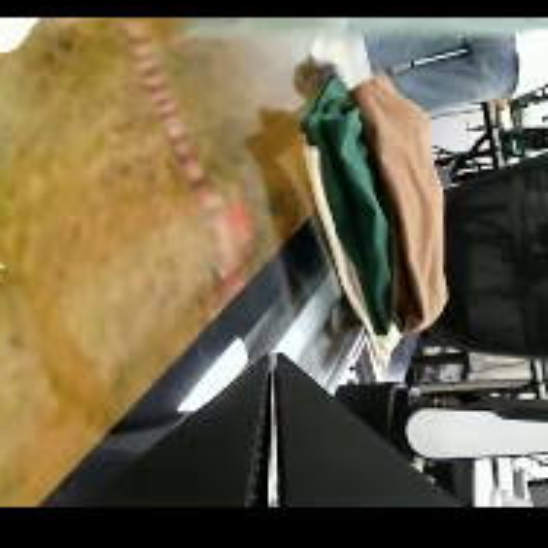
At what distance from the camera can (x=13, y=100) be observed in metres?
0.46

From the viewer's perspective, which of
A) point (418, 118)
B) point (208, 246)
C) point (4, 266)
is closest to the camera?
point (4, 266)

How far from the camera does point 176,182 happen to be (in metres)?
0.63

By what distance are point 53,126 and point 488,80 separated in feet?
6.31

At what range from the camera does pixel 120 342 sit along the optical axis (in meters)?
0.53

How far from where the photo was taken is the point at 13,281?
0.44 meters

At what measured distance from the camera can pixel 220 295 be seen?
670 mm

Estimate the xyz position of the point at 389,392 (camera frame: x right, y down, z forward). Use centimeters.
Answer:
(12.7, 13.0, 77.3)

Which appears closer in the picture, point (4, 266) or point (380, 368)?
point (4, 266)

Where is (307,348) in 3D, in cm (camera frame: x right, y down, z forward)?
(3.8, 8.4, 79.6)

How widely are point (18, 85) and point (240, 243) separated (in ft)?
0.99

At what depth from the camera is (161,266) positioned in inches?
23.27

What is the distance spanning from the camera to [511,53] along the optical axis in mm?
2089

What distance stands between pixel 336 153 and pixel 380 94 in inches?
4.51

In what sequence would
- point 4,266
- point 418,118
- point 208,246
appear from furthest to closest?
point 418,118 → point 208,246 → point 4,266

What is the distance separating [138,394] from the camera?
543mm

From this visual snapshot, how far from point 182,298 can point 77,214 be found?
0.459ft

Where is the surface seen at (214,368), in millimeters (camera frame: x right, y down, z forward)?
(-55, 87, 645)

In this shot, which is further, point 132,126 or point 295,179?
point 295,179

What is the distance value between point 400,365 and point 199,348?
22.78 inches

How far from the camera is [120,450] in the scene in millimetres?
517

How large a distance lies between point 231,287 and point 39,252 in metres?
0.25
